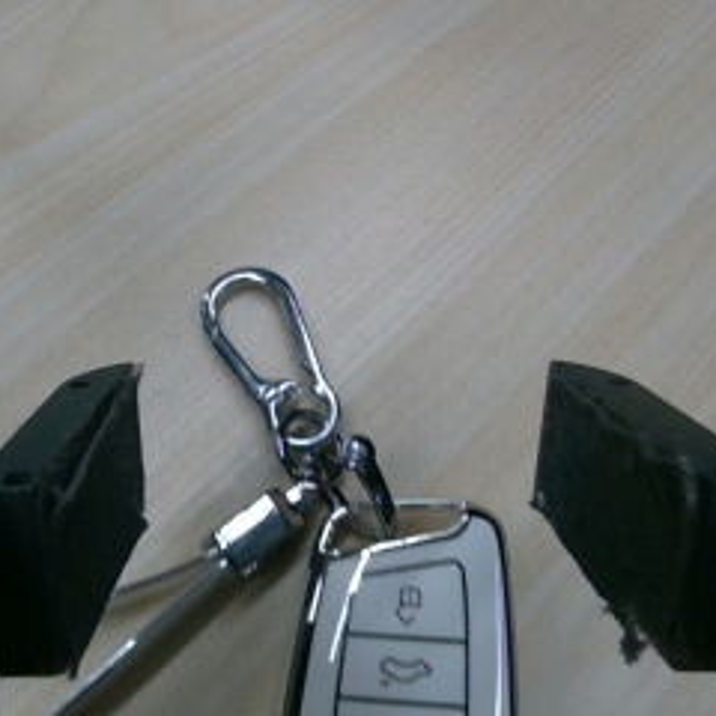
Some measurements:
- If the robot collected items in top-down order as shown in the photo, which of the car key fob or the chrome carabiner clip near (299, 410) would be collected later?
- the car key fob
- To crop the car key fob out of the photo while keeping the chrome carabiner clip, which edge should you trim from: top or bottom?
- bottom
